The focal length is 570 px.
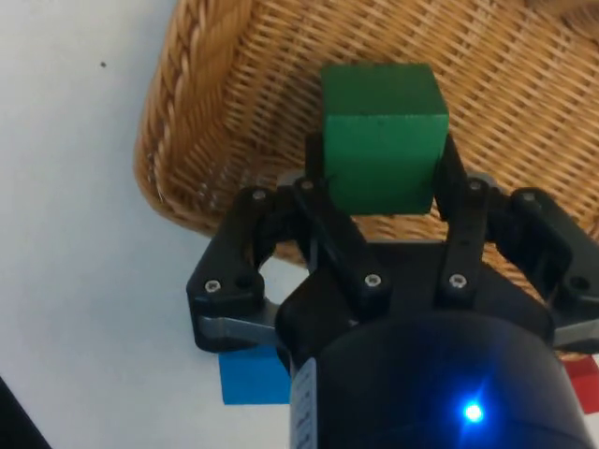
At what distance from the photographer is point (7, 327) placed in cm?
42.4

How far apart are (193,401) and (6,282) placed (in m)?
0.18

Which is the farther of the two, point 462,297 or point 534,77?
point 534,77

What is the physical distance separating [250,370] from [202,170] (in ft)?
0.51

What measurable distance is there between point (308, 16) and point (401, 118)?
0.11 metres

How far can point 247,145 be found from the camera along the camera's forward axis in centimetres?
31.5

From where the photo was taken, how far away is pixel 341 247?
14.7 centimetres

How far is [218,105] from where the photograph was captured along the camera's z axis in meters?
0.30

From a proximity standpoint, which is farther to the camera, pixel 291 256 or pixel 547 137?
pixel 547 137

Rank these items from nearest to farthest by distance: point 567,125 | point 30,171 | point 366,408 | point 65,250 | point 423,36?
point 366,408
point 423,36
point 567,125
point 30,171
point 65,250

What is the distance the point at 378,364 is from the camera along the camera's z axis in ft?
0.37

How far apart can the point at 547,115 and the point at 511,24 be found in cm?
5.6

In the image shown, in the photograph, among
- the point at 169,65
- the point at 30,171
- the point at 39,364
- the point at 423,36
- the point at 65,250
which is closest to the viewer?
the point at 169,65

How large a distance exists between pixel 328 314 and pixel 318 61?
188mm

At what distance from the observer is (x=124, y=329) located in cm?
42.7

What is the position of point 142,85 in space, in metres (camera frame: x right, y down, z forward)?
(-0.085, -0.080, 0.308)

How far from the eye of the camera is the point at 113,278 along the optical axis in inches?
15.56

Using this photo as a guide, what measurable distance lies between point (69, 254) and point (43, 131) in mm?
92

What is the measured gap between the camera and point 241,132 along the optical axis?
1.025 ft

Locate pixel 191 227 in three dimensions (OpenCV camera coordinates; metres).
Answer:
(-0.055, -0.004, 0.284)

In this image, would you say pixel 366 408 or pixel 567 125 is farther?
pixel 567 125

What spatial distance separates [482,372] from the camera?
10.8 cm

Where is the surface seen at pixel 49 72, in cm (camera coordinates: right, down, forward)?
(-13.3, -8.6, 30.2)
